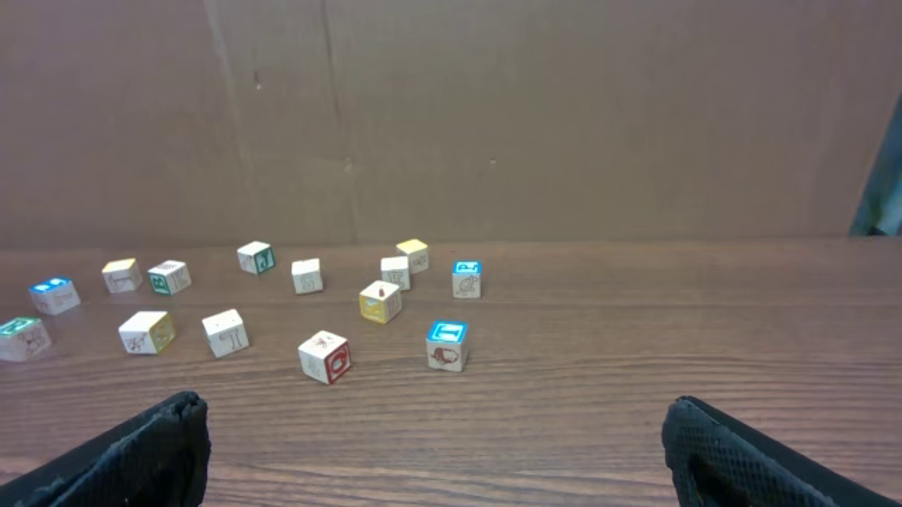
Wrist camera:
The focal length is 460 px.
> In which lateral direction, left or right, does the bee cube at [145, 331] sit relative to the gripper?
left
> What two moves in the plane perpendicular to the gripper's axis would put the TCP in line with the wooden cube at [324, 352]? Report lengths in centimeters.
10.2 to the left, 16.1 down
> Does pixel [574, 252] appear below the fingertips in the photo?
no
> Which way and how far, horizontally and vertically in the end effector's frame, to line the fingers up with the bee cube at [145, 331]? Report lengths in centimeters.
28.1 to the left, 17.1 down
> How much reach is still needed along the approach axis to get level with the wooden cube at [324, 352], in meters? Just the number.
0.236
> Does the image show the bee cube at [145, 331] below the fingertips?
no
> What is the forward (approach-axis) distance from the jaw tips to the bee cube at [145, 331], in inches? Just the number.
10.9
